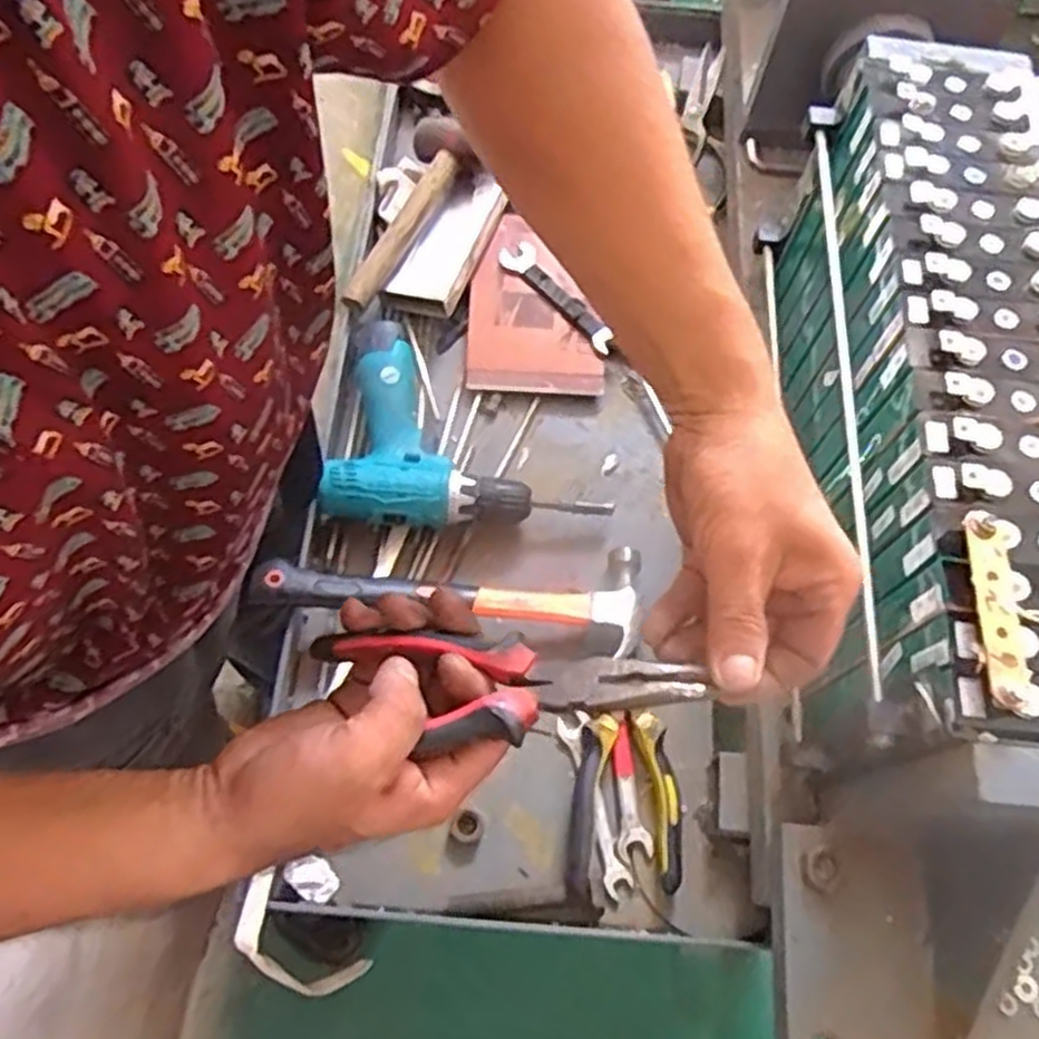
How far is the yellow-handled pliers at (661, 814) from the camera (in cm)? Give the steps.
Edge pixels: (643, 711), (678, 890)
Real span across the line of sight ≈ 14.5 cm
Apparent span = √((678 − 643)² + (890 − 711)²) = 182 px
Focal length ≈ 870 px
Depth = focal length × real span ÷ apparent span = 870 × 14.5 ÷ 182 = 69.3 cm
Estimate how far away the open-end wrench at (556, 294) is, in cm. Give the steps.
Edge pixels: (503, 249), (616, 351)
Real span across the line of sight ≈ 15.5 cm
Apparent span = √((616 − 503)² + (351 − 249)²) = 152 px
Depth = focal length × real span ÷ apparent span = 870 × 15.5 ÷ 152 = 88.7 cm
